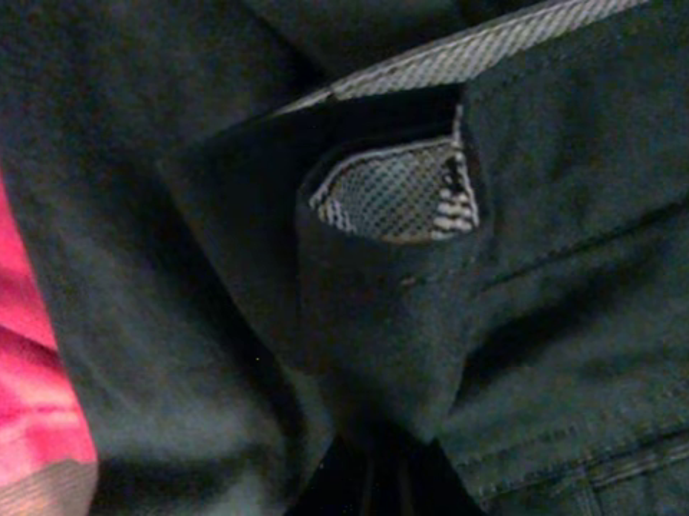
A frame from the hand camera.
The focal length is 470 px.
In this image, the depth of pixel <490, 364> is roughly 0.11m.
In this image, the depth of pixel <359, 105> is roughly 0.09m.
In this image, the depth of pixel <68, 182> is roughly 0.09m.
